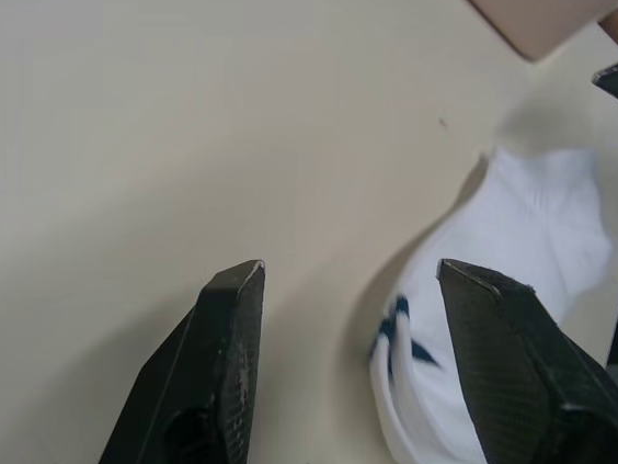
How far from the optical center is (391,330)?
0.151m

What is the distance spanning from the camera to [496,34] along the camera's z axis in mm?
423

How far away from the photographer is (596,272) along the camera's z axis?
0.274 metres

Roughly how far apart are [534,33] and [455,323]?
39.9 cm

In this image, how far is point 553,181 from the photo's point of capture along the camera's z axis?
283mm

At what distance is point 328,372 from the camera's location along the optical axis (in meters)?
0.154

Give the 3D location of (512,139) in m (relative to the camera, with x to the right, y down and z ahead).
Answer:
(0.150, -0.068, 0.314)

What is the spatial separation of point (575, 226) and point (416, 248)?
0.451 feet

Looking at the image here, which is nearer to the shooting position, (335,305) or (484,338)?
(484,338)

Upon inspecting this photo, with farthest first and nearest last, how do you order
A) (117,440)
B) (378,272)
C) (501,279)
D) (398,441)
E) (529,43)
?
(529,43) > (378,272) > (398,441) > (501,279) > (117,440)

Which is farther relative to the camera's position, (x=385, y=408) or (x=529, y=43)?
(x=529, y=43)

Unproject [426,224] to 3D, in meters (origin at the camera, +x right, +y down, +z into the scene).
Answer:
(0.061, -0.004, 0.223)

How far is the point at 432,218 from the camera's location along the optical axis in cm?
22.7

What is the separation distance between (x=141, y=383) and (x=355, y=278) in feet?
0.415

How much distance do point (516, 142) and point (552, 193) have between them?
0.057 metres

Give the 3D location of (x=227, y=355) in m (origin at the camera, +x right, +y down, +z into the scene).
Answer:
(-0.012, 0.019, 0.065)

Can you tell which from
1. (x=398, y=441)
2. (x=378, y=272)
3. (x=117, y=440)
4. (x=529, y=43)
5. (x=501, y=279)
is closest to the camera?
(x=117, y=440)

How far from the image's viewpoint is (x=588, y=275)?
10.57 inches

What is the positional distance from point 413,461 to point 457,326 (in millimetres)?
70

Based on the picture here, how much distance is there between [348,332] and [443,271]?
7.2cm

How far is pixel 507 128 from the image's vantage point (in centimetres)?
32.1

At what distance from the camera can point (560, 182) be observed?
11.28 inches

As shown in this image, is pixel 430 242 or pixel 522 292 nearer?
pixel 522 292
